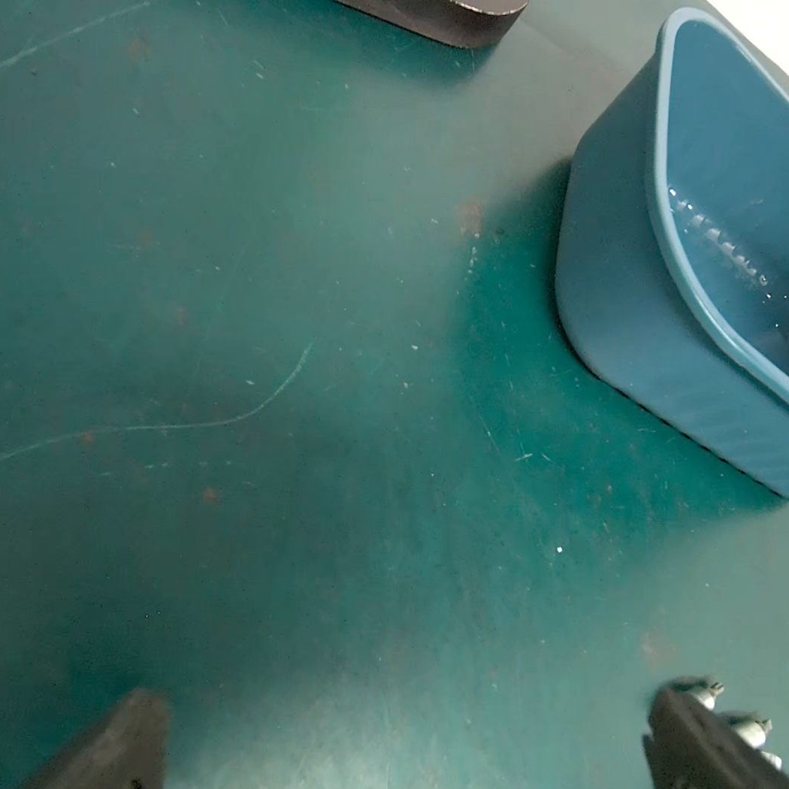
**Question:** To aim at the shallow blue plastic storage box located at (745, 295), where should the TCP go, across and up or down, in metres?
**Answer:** Adjust 0.198 m right and 0.024 m up.

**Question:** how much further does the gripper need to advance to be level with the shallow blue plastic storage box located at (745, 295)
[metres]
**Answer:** 0.240 m from the fingertips.

